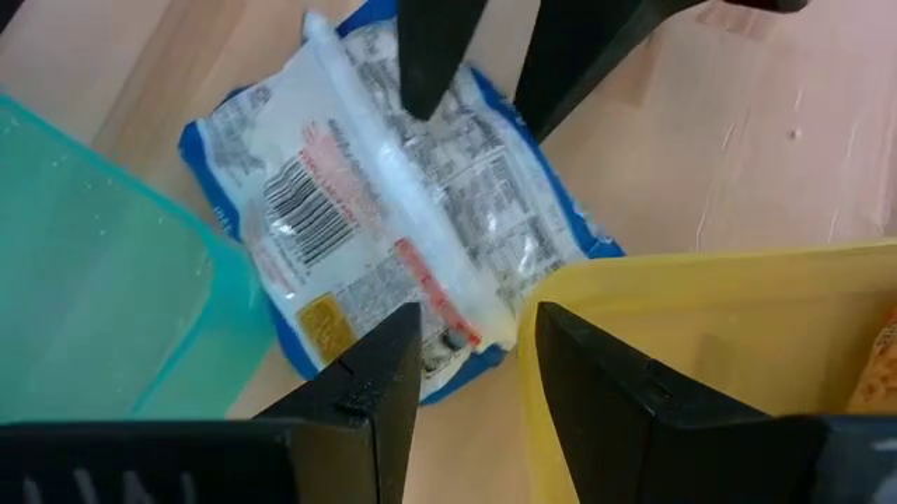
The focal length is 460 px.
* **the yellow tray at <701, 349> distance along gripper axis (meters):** 0.043
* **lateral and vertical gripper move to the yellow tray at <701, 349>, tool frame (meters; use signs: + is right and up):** [0.081, -0.034]
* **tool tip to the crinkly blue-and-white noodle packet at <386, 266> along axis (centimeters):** 2.8
